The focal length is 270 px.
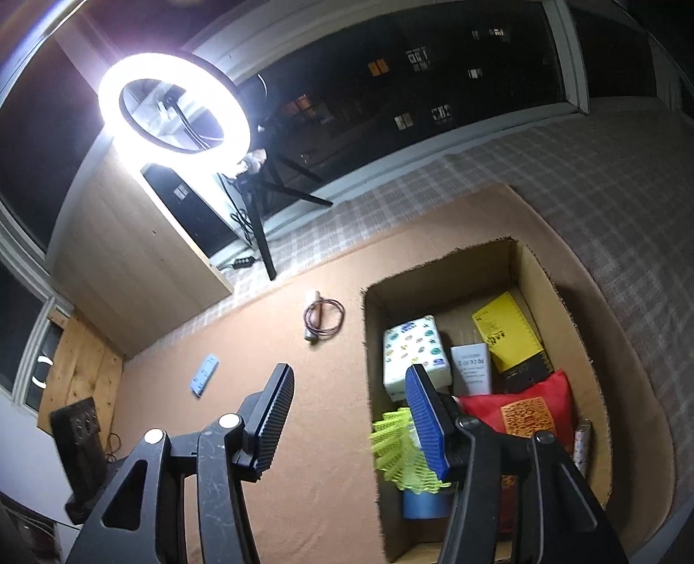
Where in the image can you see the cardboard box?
[373, 434]

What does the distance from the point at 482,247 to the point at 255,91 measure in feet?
1.570

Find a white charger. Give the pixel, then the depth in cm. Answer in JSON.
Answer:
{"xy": [471, 367], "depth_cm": 20.9}

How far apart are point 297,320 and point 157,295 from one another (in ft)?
1.299

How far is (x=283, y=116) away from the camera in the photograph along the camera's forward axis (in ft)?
1.372

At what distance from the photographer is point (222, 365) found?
414 millimetres

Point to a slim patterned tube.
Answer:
[581,443]

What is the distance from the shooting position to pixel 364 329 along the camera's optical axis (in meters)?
0.240

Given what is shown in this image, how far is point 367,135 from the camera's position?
0.465 metres

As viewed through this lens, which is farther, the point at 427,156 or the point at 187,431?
the point at 427,156

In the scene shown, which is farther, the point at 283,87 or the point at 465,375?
the point at 283,87

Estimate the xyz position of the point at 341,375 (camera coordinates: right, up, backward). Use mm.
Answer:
(-8, -85, -302)

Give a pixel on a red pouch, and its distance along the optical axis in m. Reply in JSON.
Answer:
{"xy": [521, 412], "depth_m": 0.150}

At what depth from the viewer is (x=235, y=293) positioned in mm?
517

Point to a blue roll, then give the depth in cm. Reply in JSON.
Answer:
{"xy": [425, 506], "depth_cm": 15.4}

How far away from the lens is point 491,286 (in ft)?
0.856

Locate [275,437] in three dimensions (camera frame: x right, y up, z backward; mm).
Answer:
(-25, -47, -82)

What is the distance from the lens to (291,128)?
1.438ft

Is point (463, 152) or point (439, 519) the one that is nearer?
point (439, 519)

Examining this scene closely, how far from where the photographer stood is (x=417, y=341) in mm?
230

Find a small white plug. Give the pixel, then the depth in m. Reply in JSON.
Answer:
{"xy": [313, 297], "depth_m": 0.369}

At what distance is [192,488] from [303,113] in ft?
2.279

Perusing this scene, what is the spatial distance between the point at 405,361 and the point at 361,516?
0.544 ft
